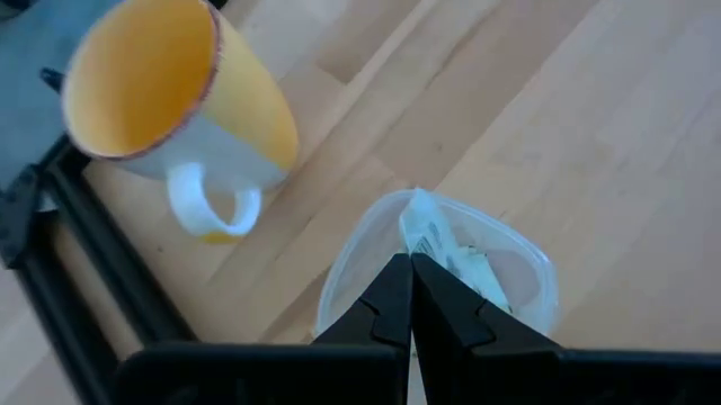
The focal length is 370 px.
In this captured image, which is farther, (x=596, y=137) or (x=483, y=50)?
(x=483, y=50)

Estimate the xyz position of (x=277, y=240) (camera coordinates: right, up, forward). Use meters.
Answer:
(-0.055, -0.022, 0.234)

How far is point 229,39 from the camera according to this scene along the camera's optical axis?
158 mm

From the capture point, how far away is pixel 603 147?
0.197 metres

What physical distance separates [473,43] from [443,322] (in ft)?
0.703

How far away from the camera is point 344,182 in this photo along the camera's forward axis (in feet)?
0.759

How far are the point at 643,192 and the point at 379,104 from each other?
6.16 inches

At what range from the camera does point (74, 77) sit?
16.2cm

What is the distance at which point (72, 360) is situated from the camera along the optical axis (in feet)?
0.769

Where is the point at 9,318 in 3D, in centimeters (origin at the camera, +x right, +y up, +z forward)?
(-27.5, -8.8, 28.1)

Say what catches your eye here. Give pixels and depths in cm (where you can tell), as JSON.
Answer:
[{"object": "clear plastic bin", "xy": [513, 280]}, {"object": "orange cup", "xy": [169, 91], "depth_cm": 19.5}, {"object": "light green packet", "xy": [419, 244]}]

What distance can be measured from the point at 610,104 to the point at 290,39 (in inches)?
8.52

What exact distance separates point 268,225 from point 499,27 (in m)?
0.195

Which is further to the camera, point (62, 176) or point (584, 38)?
point (62, 176)

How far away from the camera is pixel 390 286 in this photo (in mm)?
81

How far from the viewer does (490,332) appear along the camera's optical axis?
0.061 m

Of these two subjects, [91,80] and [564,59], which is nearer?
[91,80]

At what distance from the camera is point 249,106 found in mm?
171
